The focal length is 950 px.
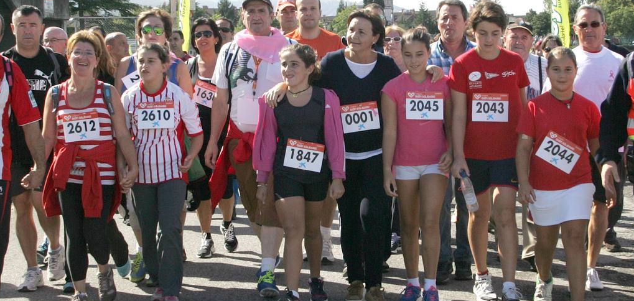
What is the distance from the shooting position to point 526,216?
7.53 metres

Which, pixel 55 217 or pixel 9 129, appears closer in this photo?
pixel 9 129

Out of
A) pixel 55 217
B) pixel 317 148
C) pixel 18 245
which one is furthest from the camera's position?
pixel 18 245

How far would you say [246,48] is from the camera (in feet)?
24.0

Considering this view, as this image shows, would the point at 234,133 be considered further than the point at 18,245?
No

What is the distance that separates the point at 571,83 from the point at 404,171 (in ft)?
4.00

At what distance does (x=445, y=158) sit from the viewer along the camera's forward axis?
6.29 m

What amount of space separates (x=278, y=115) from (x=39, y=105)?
6.88 feet

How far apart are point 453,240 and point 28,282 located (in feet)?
12.9

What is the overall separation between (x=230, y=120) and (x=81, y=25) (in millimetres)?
33536

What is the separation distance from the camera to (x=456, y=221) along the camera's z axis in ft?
24.8

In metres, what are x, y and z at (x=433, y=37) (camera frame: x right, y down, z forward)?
(1.17, -1.14, 9.55)

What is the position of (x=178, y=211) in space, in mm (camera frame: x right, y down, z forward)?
(-942, 418, 6495)

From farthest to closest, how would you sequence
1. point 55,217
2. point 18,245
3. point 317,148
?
point 18,245 → point 55,217 → point 317,148

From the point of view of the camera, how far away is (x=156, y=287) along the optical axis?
7051mm

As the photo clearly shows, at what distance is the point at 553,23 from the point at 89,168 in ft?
36.1

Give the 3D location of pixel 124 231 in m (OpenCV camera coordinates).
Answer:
(-1.97, 0.83, 9.73)

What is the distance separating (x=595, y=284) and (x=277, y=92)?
2.75 meters

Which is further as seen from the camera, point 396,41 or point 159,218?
point 396,41

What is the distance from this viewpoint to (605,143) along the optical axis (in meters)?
5.89

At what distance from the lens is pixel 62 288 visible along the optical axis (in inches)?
283

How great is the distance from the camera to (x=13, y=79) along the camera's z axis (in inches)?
244

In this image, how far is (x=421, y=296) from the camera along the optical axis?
21.5 feet
